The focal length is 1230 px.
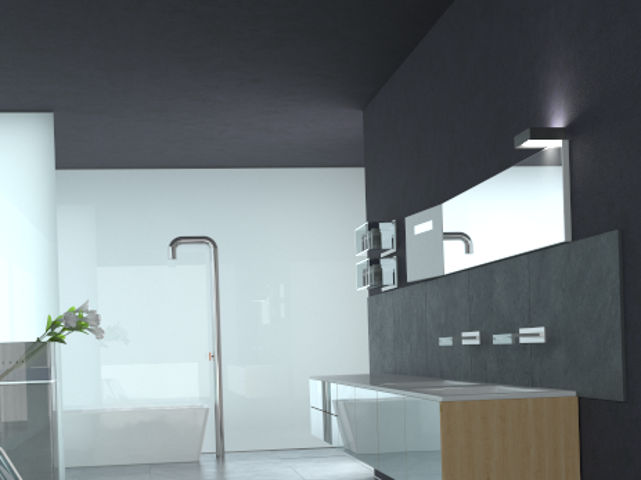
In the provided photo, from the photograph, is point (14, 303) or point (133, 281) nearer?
point (14, 303)

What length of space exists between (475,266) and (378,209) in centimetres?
387

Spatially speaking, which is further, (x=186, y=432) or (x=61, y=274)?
(x=61, y=274)

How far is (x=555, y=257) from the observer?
6589 millimetres

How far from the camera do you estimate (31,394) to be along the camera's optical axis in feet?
37.4

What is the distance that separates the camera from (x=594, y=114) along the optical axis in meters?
6.05

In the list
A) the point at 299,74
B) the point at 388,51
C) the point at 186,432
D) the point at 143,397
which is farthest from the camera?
the point at 143,397

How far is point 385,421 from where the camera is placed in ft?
25.3

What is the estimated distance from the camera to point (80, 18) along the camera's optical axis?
9134 millimetres

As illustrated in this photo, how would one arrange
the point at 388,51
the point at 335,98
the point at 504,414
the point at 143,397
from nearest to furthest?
the point at 504,414
the point at 388,51
the point at 335,98
the point at 143,397

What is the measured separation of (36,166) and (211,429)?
5144 mm

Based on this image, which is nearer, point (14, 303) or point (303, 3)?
point (303, 3)

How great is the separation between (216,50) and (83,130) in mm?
3848

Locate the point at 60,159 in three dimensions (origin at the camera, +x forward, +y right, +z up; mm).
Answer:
(15522, -3223, 980)

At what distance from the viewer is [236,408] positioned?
16229 millimetres

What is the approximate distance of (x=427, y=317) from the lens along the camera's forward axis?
387 inches

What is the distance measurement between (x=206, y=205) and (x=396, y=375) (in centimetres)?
630

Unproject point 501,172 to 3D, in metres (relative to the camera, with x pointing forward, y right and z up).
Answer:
(7.56, 1.11, 0.41)

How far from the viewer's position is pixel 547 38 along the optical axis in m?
6.78

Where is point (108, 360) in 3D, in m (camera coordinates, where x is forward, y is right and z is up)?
(16.08, -2.77, -1.58)

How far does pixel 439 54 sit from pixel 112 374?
824 cm

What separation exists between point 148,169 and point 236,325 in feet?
7.70

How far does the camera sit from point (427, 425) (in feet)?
21.2
